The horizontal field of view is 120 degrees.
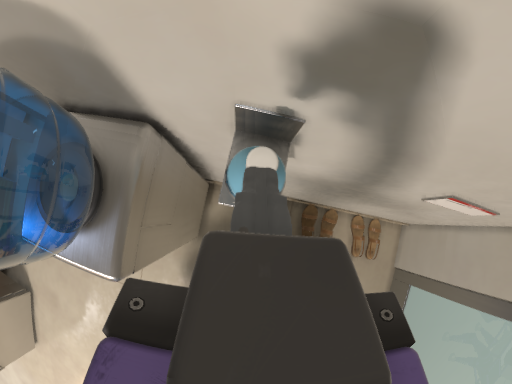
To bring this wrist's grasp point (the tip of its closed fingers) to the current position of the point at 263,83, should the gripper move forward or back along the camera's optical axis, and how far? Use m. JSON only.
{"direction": "forward", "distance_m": 0.084}

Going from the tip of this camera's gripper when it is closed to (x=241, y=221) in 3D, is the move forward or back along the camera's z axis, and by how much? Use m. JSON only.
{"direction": "back", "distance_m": 0.061}

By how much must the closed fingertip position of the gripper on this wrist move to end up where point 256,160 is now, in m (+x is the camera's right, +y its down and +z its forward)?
(-0.002, -0.021, 0.067)

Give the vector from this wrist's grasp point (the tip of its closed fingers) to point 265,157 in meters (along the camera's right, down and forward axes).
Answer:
(0.006, -0.024, 0.067)

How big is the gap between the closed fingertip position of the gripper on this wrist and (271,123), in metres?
0.21

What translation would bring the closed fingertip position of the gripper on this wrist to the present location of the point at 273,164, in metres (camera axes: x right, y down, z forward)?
(0.014, -0.017, 0.067)

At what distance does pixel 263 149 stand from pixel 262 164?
1.5 cm

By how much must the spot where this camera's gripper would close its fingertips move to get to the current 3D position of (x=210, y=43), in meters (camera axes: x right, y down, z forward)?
(-0.045, -0.127, 0.026)

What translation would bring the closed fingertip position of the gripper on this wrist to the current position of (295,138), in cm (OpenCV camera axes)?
(6.5, -8.2, 24.0)

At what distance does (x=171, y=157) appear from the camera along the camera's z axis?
1.987 feet

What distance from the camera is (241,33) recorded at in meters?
0.17

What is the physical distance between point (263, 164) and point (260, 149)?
15 mm

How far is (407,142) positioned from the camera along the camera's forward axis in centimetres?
29.9

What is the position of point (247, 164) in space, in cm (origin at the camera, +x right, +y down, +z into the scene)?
(-0.8, -2.6, 23.5)

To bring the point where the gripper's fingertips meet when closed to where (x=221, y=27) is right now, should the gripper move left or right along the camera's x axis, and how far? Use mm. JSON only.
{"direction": "left", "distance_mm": 31}

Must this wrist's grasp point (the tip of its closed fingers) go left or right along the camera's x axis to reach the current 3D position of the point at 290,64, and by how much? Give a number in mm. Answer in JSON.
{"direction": "right", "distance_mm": 30}

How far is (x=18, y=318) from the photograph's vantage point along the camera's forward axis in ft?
3.32

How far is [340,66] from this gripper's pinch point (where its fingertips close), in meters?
0.13

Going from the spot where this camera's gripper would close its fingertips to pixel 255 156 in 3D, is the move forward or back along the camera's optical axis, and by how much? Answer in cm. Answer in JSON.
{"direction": "forward", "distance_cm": 6.7}

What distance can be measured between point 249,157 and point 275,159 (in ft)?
0.08
